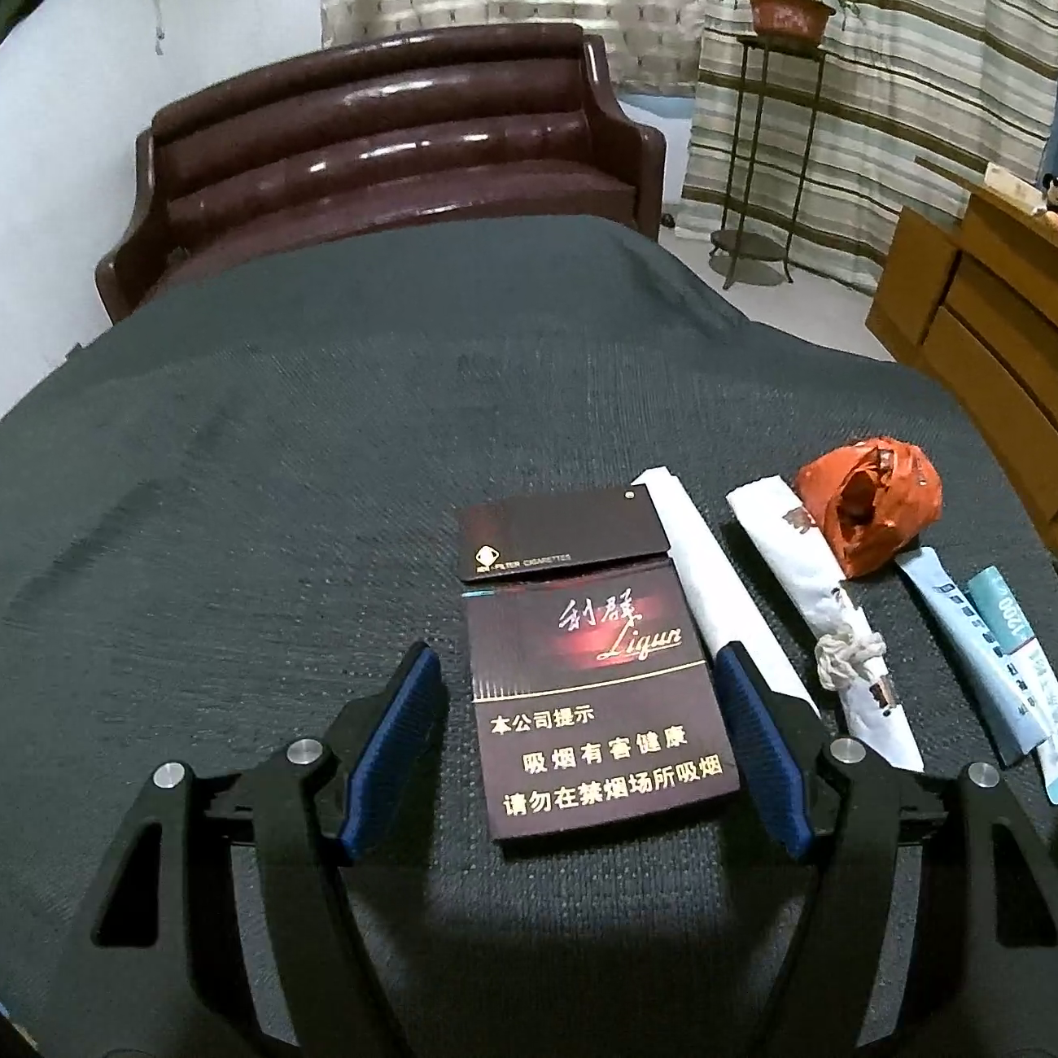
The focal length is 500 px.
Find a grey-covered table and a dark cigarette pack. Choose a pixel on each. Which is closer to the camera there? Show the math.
Grey-covered table: pixel (254, 489), depth ≈ 16.9 cm
Dark cigarette pack: pixel (592, 668), depth ≈ 11.2 cm
Compare the depths: 11.2 < 16.9
Closer to the camera: dark cigarette pack
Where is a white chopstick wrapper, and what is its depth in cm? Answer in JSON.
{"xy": [824, 619], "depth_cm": 12.6}
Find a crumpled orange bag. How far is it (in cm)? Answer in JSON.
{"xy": [872, 505], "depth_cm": 13.6}
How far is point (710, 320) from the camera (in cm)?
33.3
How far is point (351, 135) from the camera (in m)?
1.29
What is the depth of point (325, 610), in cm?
14.0
